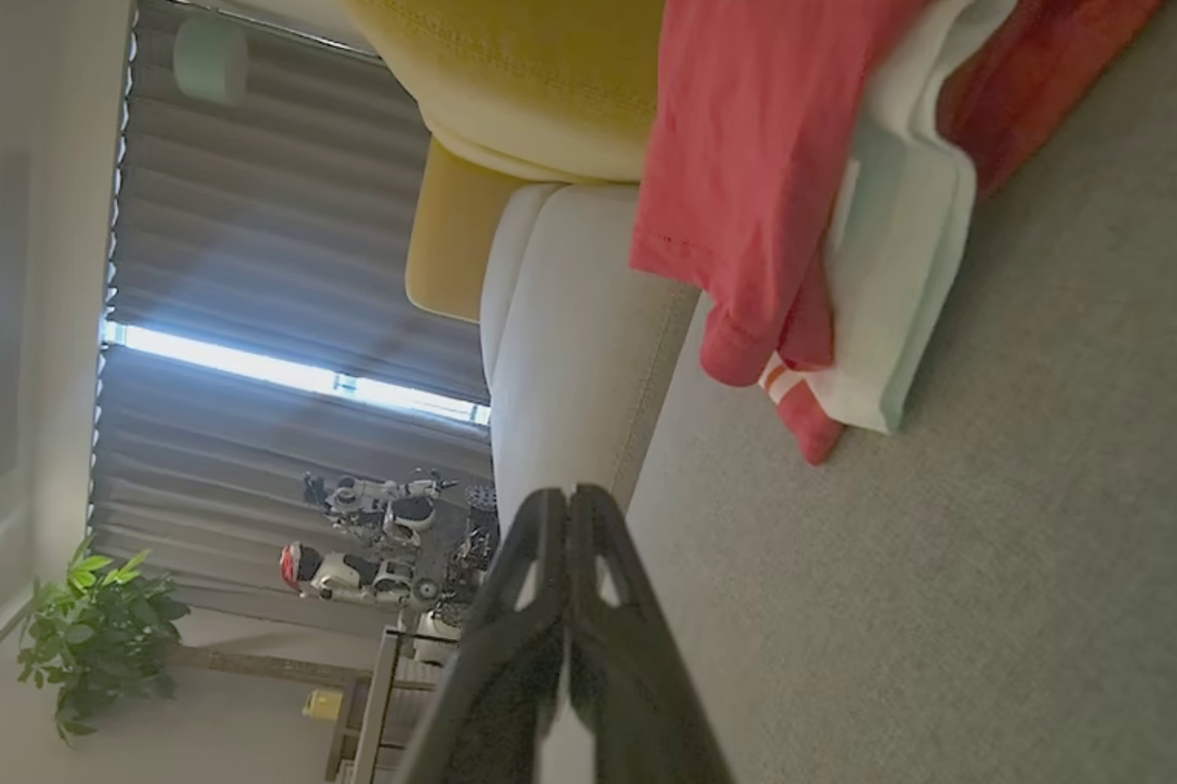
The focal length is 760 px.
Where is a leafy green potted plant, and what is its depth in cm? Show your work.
Pixel: (97, 638)
Endpoints: (34, 683), (174, 585)
Span in pixels = √((174 - 34)² + (683 - 585)²) = 171 px
Physical span ≈ 72.3 cm
Depth = focal length × physical span / span in pixels = 760 × 72.3 / 171 = 321.3 cm
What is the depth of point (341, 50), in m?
3.407
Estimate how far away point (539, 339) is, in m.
1.139
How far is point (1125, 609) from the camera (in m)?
0.146
